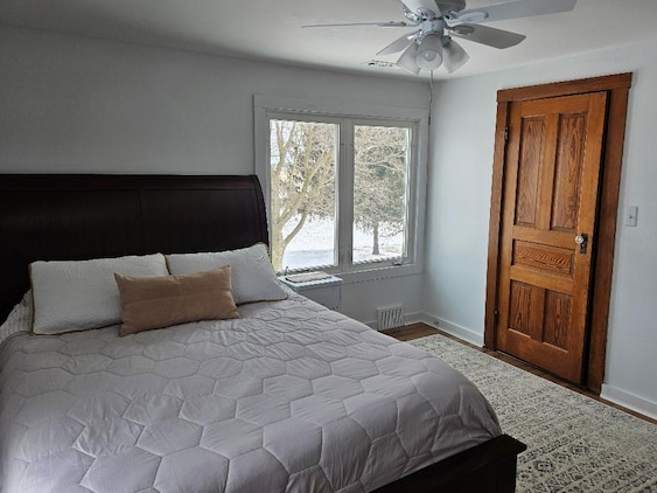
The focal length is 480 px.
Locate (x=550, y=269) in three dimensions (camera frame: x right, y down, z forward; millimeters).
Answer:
(1689, 173, 3620)

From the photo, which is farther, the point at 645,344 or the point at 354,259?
the point at 354,259

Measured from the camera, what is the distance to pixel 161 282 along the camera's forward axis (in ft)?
8.53

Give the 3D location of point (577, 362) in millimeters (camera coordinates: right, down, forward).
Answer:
(1800, 840, 3445)

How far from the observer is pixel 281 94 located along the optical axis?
147 inches

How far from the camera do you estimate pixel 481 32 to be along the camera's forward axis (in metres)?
2.03

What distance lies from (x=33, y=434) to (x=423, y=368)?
4.61ft

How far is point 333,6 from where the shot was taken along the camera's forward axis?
2309mm

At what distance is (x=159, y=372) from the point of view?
199cm

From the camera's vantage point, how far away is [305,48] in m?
3.18

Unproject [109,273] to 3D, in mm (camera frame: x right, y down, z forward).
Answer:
(-1205, 150, 2686)

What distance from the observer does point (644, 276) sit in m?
3.05

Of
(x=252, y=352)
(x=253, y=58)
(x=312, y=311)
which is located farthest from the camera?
(x=253, y=58)

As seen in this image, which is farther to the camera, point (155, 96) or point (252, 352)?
point (155, 96)

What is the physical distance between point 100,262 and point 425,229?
3.01 meters

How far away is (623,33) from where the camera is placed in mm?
2732

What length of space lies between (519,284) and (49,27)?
370 centimetres

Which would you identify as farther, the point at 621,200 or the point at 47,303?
the point at 621,200

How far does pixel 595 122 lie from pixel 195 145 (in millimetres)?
2768

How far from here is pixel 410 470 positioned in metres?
1.67

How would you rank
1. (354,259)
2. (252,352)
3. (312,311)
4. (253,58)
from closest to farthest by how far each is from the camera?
1. (252,352)
2. (312,311)
3. (253,58)
4. (354,259)

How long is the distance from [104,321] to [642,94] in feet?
11.3

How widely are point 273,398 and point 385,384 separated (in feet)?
1.43
